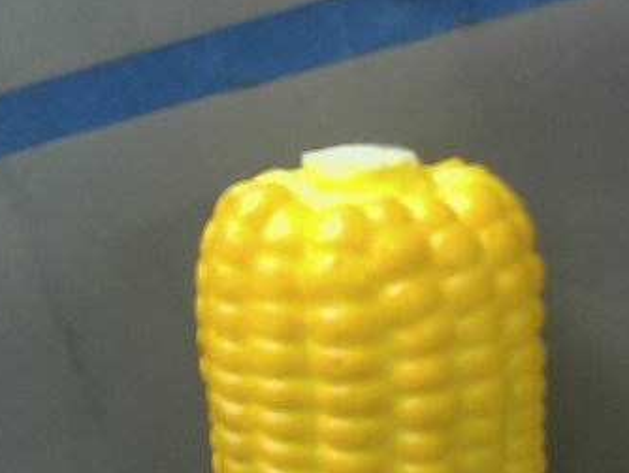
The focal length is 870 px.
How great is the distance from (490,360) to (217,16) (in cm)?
7.2

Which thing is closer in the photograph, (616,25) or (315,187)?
(315,187)

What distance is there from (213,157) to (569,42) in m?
0.061

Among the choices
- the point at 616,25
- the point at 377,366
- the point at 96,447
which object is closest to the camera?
the point at 377,366

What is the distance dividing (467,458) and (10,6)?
103 mm

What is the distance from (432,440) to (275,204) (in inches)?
1.43

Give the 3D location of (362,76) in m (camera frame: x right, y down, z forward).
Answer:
(0.008, -0.026, 0.144)

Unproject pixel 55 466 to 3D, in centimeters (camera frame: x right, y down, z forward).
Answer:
(-4.9, 4.4, 16.4)

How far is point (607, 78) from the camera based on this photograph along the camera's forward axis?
0.141m

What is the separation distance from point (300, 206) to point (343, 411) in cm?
2.7

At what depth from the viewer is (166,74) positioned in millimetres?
146

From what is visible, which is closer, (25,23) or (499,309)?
(499,309)

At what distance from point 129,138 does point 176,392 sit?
4.7 centimetres

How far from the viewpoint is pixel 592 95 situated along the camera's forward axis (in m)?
0.142

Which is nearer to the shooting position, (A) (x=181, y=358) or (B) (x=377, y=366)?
(B) (x=377, y=366)

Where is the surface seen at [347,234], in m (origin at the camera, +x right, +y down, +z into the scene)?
(0.004, 0.000, 0.107)

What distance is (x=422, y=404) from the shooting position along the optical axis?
0.110m

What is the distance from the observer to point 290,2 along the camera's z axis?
0.466 ft

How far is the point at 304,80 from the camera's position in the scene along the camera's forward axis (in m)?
0.145

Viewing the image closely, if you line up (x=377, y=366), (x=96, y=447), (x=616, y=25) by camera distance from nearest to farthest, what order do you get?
(x=377, y=366) → (x=616, y=25) → (x=96, y=447)

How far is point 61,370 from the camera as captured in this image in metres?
0.159

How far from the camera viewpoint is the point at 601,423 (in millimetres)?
153

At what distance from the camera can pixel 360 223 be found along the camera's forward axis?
0.108 meters
